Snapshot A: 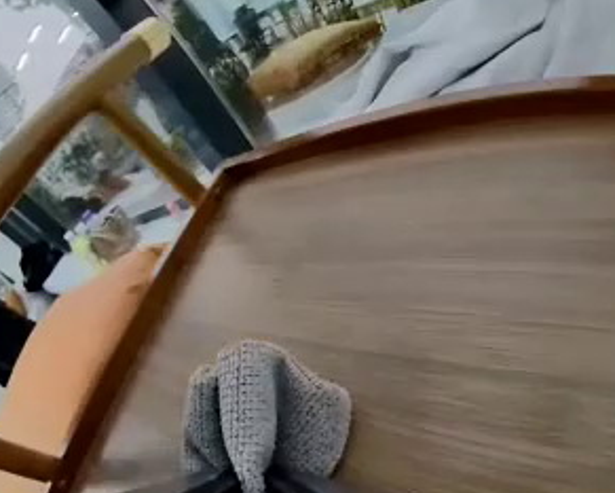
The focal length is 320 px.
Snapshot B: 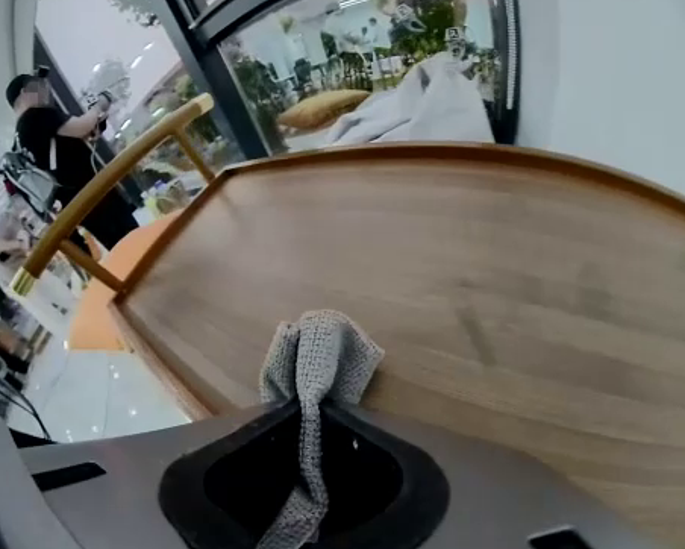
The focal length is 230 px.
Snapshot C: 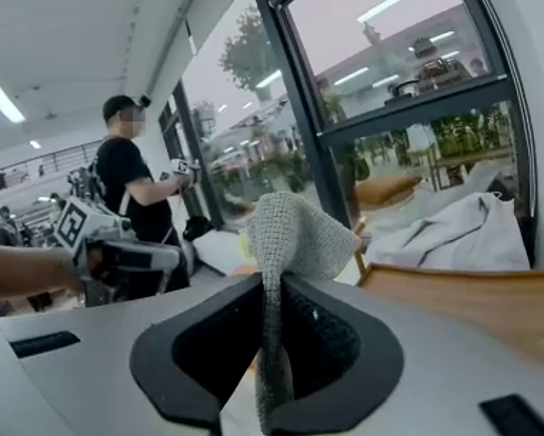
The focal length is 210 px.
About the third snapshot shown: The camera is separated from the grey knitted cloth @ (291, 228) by 10.9 centimeters.
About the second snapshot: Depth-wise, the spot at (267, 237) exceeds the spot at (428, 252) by 6.0 centimeters.
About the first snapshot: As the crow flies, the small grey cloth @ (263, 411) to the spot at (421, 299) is 7.0 centimeters.
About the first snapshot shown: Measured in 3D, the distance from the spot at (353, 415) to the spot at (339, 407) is 0.9 centimeters.
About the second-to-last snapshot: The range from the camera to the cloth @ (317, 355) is 10.2 centimeters.
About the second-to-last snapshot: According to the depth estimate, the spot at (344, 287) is 15.5 centimeters from the camera.
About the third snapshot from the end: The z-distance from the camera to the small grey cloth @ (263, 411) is 9.5 centimeters.
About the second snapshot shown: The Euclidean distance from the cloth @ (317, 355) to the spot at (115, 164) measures 35.1 centimeters.
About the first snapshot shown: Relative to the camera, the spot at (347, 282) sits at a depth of 13.8 centimeters.
